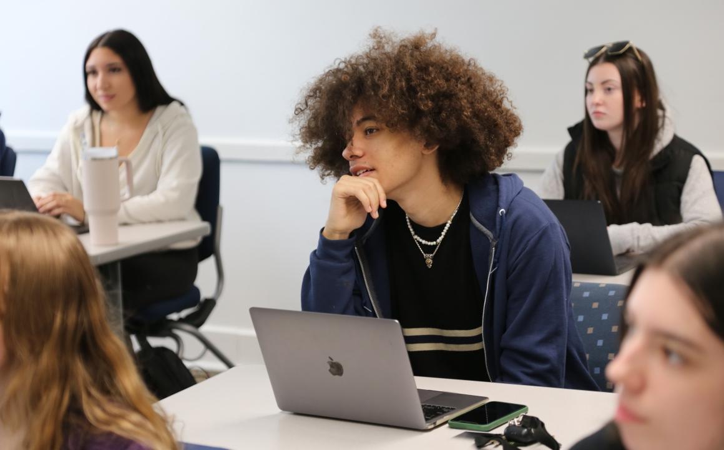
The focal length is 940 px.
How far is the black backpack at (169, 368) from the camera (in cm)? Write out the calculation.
Edge pixels: (139, 337), (176, 393)
Real size ≈ 21.3 cm
Size in pixels = √((176 - 139)² + (393 - 337)²) = 67 px
Depth = focal length · real size / size in pixels = 940 · 21.3 / 67 = 298.8 cm
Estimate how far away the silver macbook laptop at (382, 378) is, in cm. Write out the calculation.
Edge pixels: (266, 370), (487, 399)
Real size ≈ 34.0 cm
Size in pixels = √((487 - 266)² + (399 - 370)²) = 223 px
Depth = focal length · real size / size in pixels = 940 · 34.0 / 223 = 143.3 cm
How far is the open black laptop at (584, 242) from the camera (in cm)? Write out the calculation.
Edge pixels: (544, 200), (634, 266)
Real size ≈ 29.3 cm
Size in pixels = √((634 - 544)² + (266 - 200)²) = 112 px
Depth = focal length · real size / size in pixels = 940 · 29.3 / 112 = 245.9 cm
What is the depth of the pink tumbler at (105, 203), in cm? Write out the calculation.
Edge pixels: (102, 147), (102, 246)
Real size ≈ 28.4 cm
Size in pixels = 246 - 147 = 99 px
Depth = focal length · real size / size in pixels = 940 · 28.4 / 99 = 269.7 cm
